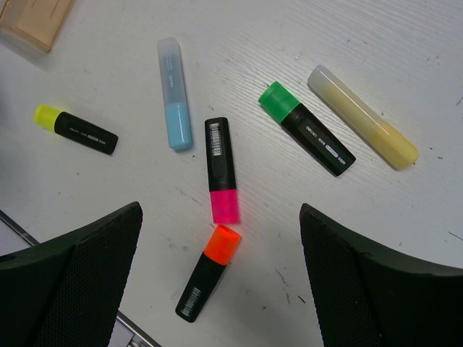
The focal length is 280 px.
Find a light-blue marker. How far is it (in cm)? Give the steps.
Location: (177, 118)
Endpoints: (167, 38), (181, 149)
Apparent span = √((181 - 167)² + (149 - 38)²) = 112 px
Real span ≈ 12.3 cm
Depth = focal length × real span / apparent span = 280 × 12.3 / 112 = 30.8 cm
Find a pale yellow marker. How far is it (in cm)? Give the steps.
Location: (394, 147)
Endpoints: (313, 72), (411, 163)
Apparent span = √((411 - 313)² + (163 - 72)²) = 134 px
Real span ≈ 11.8 cm
Depth = focal length × real span / apparent span = 280 × 11.8 / 134 = 24.7 cm
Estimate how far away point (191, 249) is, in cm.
30.0
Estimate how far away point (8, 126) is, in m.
0.357
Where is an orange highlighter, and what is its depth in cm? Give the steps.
Location: (214, 259)
Endpoints: (183, 317), (231, 229)
Apparent span = √((231 - 183)² + (317 - 229)²) = 100 px
Real span ≈ 10.5 cm
Depth = focal length × real span / apparent span = 280 × 10.5 / 100 = 29.4 cm
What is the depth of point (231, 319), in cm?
29.0
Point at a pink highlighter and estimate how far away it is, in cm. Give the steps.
Location: (221, 169)
Endpoints: (214, 118), (227, 222)
Apparent span = √((227 - 214)² + (222 - 118)²) = 105 px
Real span ≈ 10.4 cm
Depth = focal length × real span / apparent span = 280 × 10.4 / 105 = 27.7 cm
